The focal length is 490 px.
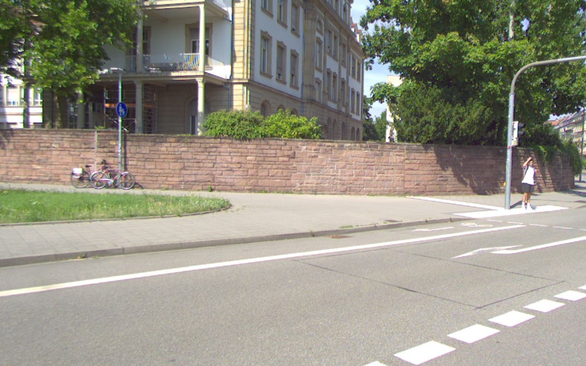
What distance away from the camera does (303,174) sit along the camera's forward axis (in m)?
20.4

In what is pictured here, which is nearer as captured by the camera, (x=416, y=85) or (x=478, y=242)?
(x=478, y=242)

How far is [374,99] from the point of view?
23689 mm

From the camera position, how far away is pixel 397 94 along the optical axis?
22.6 metres

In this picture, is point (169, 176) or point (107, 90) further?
point (107, 90)

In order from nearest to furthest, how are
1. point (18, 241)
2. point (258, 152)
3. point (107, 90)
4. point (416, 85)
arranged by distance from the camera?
point (18, 241) → point (258, 152) → point (416, 85) → point (107, 90)

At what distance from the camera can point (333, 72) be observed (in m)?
49.6

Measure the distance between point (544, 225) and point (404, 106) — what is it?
32.8 feet

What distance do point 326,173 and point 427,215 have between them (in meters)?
7.25

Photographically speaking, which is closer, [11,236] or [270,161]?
[11,236]

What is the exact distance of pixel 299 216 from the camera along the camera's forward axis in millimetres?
12897

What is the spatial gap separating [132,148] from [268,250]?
526 inches

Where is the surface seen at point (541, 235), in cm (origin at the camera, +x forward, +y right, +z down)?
(1064, 565, 116)

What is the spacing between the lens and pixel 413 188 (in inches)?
847

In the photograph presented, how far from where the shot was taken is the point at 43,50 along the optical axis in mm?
21805

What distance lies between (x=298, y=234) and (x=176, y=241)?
2.67 metres

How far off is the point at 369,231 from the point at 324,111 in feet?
117

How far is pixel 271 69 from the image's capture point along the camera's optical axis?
35.9 m

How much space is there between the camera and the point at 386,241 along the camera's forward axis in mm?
9815

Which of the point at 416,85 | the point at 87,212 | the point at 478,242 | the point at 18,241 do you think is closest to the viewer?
the point at 18,241

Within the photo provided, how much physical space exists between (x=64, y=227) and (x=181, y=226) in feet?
7.23

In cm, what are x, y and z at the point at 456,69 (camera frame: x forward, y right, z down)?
(2034, 709, -473)

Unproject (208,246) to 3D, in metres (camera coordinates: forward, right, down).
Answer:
(9.32, -1.56, 1.14)
